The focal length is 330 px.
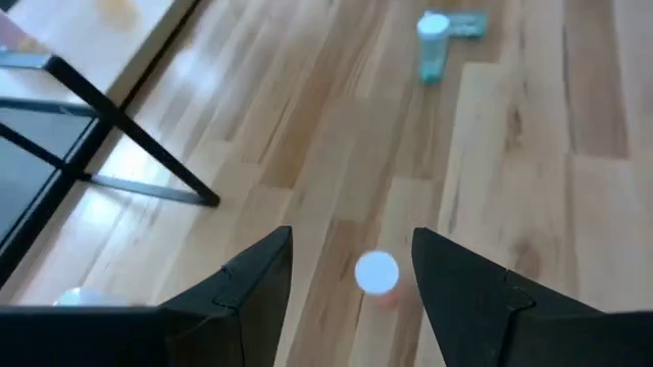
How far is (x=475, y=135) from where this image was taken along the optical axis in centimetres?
29.6

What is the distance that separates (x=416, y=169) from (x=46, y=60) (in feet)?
0.861

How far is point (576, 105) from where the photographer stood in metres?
0.287

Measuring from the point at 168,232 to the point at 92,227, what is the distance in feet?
0.324

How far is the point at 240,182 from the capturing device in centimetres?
33.3

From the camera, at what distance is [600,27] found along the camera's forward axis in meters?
0.322

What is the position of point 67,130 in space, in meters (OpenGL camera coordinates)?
(-0.322, 0.069, -0.404)

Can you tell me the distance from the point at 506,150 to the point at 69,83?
31.5 cm

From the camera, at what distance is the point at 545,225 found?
24.5cm

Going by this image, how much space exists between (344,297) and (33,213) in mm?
354

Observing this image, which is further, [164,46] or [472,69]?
[164,46]

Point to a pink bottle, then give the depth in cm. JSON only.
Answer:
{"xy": [377, 275], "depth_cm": 19.6}

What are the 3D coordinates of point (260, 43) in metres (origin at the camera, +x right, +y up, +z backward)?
(-0.091, 0.191, -0.438)

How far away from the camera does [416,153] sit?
302 millimetres

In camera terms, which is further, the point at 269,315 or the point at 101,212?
the point at 101,212

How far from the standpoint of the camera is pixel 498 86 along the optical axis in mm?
316

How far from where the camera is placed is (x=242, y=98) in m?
0.393

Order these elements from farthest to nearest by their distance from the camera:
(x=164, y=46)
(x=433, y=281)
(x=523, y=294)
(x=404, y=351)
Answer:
(x=164, y=46)
(x=404, y=351)
(x=433, y=281)
(x=523, y=294)
